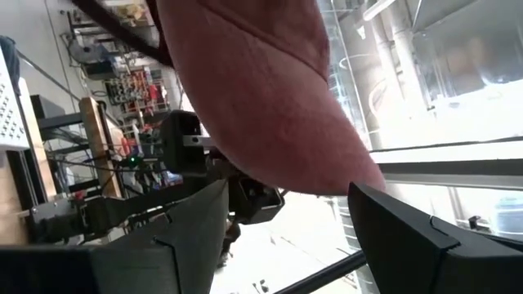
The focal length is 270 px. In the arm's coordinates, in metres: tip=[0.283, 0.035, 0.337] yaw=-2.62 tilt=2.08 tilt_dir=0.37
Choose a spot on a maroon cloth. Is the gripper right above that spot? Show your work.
Maroon cloth: at (248, 45)
Spot straight below the gripper: (287, 195)
Gap right in the picture ≈ -0.050 m
Gap up in the picture ≈ -0.053 m (measured in the arm's xy plane; from this camera angle, the point appears above the landing spot)
Picture right, in the arm's axes = (cos(yaw), sin(yaw)) = (cos(-2.62), sin(-2.62)) = (-0.867, -0.498)
Picture up, in the arm's axes = (-sin(yaw), cos(yaw)) = (0.498, -0.867)
Move = gap right · picture right + gap up · picture up = -0.050 · (-0.867, -0.498) + (-0.053) · (0.498, -0.867) = (0.017, 0.071) m
Target = tip + move = (0.283, 0.035) + (0.017, 0.071) = (0.300, 0.106) m
Distance to move = √(0.017² + 0.071²) = 0.073 m
Lined up (within 0.02 m)? 0.073 ≥ 0.02, so no
